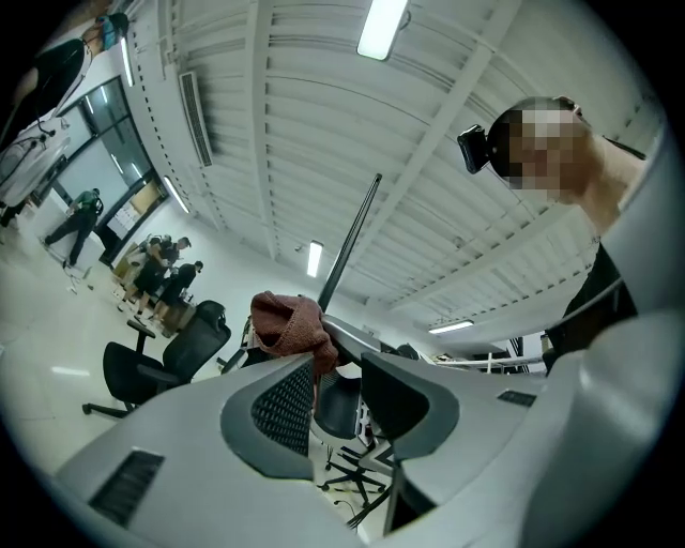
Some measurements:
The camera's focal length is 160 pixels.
In camera coordinates, the cloth near (290, 322) has a depth of 0.13 meters.
In camera coordinates, the surface at (245, 286) has a depth of 3.44 meters.
In camera coordinates, the surface at (339, 309) has a depth of 3.75 meters.
